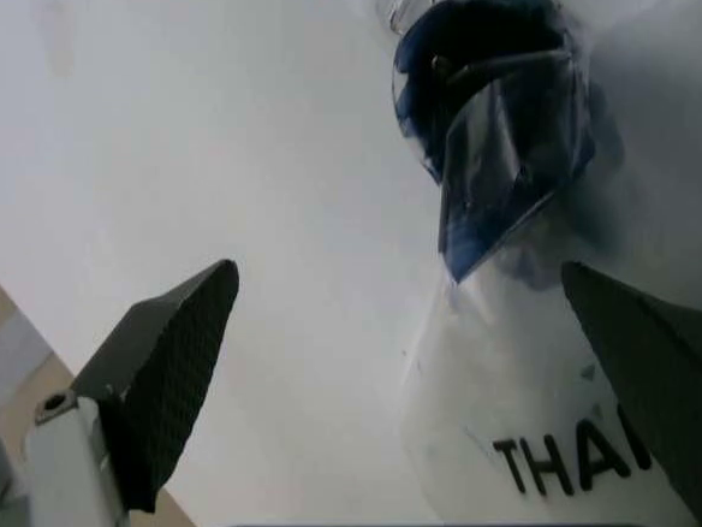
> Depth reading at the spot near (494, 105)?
roughly 13.0 cm
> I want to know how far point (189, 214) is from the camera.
roughly 31.8 cm
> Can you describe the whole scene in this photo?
Two dark gripper fingers reach in from the left and right over a pale white surface. Between and beyond them are a crumpled, shiny dark blue piece of plastic and some clear plastic with black capital letters printed on it. A bit of tan and grey background shows at the lower left.
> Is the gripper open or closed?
It is open.
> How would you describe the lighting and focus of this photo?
The photo is dimly lit and slightly soft, with shadows toward the right side.
